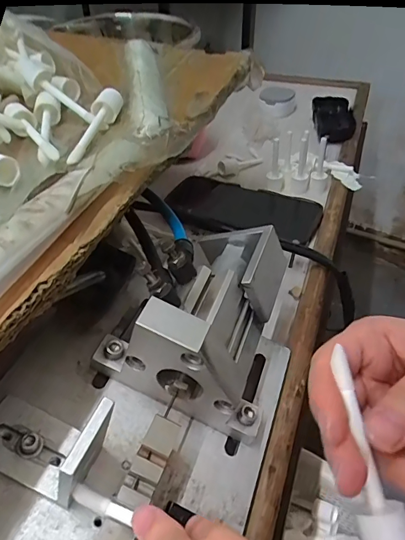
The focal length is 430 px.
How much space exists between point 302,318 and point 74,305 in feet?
0.59

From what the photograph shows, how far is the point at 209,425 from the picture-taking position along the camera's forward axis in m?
0.26

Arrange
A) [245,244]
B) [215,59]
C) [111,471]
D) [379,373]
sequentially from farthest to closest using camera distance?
[215,59], [245,244], [111,471], [379,373]

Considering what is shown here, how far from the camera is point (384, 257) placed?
1.53 meters

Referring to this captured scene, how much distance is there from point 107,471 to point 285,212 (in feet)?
1.13

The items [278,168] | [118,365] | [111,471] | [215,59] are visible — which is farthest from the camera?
[278,168]

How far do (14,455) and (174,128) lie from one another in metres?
0.22

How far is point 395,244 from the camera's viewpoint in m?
1.50

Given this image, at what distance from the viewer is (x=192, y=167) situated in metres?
0.57

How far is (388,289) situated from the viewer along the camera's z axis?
145.6 cm

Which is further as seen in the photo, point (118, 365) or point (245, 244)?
point (245, 244)

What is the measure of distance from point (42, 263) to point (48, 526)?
0.13 metres

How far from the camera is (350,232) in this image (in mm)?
1553

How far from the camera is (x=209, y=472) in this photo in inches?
9.77

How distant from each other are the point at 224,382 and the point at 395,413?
8.9 centimetres

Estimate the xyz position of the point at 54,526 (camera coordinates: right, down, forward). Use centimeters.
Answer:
(-7.3, 12.6, 21.1)

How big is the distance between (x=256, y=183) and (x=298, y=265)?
0.14 m

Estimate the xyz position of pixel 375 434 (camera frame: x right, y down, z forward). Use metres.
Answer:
(0.068, 0.065, 0.168)

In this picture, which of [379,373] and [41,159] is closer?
[379,373]

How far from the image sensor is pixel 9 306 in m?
0.19

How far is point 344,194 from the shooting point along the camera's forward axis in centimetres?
49.5

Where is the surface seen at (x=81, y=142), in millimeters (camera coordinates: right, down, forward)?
(-82, -86, 289)
